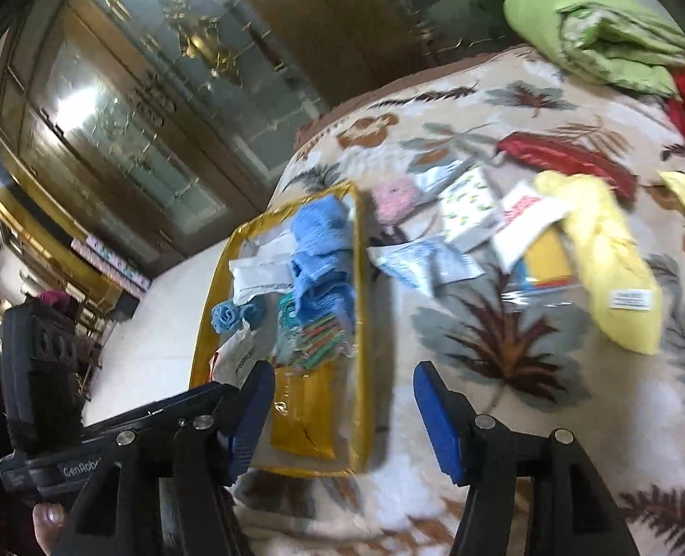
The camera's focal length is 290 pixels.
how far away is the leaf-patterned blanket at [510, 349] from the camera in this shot The camera is 17.4 cm from the leaf-patterned blanket at [510, 349].
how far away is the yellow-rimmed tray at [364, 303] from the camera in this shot The camera is 22.2 cm from the yellow-rimmed tray at [364, 303].
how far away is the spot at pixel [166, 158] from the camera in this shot The camera is 123.7 cm from the spot at pixel [166, 158].
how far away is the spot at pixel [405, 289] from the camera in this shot The camera is 24.7 cm from the spot at pixel [405, 289].
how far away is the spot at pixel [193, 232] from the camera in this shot The camera is 170.3 cm from the spot at pixel [193, 232].
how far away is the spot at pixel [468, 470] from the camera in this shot The camera is 6.0 cm from the spot at pixel [468, 470].
